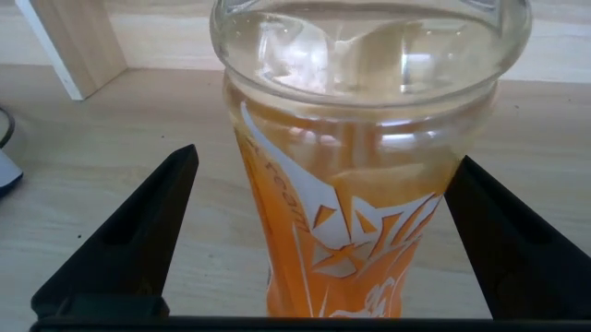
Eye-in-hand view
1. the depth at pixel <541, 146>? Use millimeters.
About 283 millimeters
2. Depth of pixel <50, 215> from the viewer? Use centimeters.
About 24.2 centimeters
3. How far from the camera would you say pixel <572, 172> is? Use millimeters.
About 257 millimeters
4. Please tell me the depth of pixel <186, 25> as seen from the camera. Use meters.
About 0.378 meters
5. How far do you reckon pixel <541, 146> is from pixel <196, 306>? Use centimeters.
About 32.9 centimeters
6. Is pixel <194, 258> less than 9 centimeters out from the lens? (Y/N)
N
